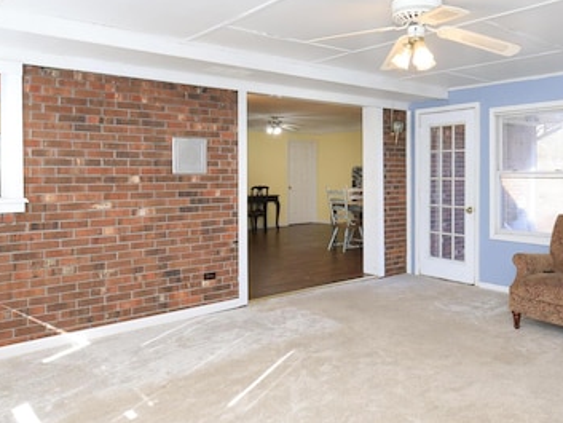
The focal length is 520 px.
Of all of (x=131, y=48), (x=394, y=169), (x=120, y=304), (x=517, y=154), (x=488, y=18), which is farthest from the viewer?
(x=394, y=169)

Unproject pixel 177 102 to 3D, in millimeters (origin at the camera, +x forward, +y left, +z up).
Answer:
(4411, 857, 918)

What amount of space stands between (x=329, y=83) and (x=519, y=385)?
9.77 ft

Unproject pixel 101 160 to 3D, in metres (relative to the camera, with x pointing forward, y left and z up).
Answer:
(4.08, 1.36, 0.40)

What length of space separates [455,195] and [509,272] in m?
1.02

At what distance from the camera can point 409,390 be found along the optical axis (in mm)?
2987

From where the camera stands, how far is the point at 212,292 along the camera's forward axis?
4.73 meters

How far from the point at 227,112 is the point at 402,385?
9.15 feet

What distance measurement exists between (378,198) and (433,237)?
0.79 m

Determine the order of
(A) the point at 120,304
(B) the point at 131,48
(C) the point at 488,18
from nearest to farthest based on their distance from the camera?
1. (C) the point at 488,18
2. (B) the point at 131,48
3. (A) the point at 120,304

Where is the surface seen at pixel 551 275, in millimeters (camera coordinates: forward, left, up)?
(4090, -2189, -514)

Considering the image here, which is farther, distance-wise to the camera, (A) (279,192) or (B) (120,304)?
(A) (279,192)

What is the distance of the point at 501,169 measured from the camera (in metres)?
5.22

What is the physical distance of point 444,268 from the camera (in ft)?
19.2

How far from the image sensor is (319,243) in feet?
28.7

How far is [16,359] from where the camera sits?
370cm

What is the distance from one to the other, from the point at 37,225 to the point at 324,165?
8.52 m

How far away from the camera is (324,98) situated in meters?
5.38

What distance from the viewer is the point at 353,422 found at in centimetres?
265

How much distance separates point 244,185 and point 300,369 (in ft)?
6.84

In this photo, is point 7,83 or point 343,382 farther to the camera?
point 7,83

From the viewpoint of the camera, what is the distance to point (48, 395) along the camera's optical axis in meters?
3.10

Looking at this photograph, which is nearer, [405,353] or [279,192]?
[405,353]
